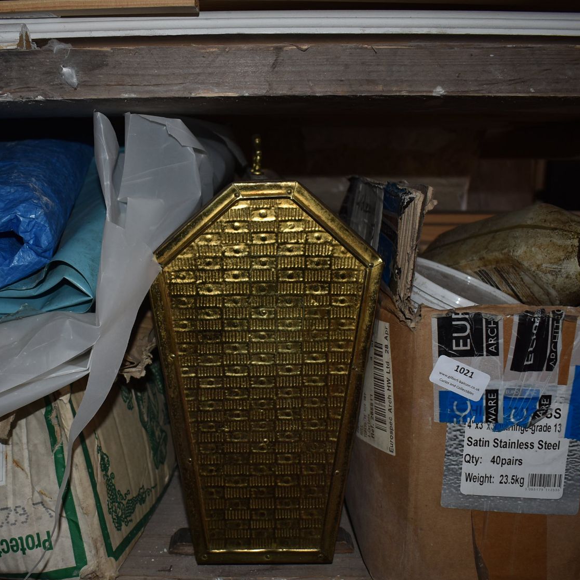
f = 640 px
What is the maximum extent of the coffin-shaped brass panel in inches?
11.5
